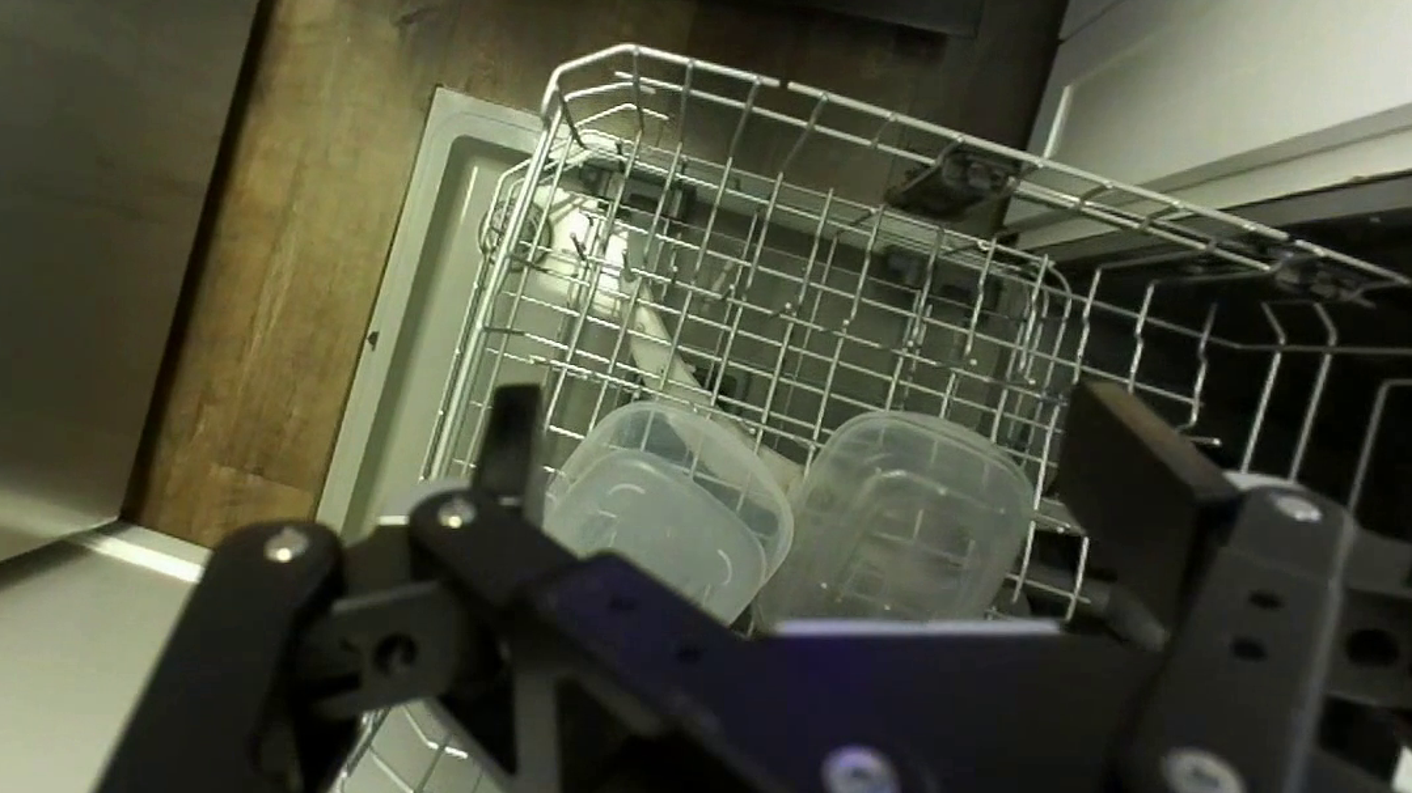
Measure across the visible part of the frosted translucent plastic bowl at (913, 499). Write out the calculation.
Real span ~ 15.4 cm
Opposite edges: (797, 518), (1031, 512)
Apparent span = sqrt((1031 - 797)**2 + (518 - 512)**2) = 234 px
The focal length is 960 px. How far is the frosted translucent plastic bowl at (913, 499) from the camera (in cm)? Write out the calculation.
Depth = focal length * real span / apparent span = 960 * 15.4 / 234 = 63.2 cm
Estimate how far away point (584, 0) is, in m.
1.293
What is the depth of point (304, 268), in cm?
129.4
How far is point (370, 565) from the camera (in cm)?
11.5
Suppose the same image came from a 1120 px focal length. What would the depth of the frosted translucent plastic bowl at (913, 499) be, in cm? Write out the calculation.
Depth = focal length * real span / apparent span = 1120 * 15.4 / 234 = 73.7 cm
